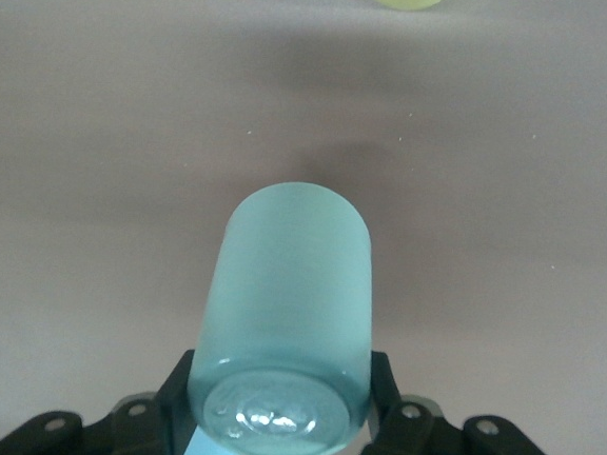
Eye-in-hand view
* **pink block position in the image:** No pink block in view
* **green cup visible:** Yes
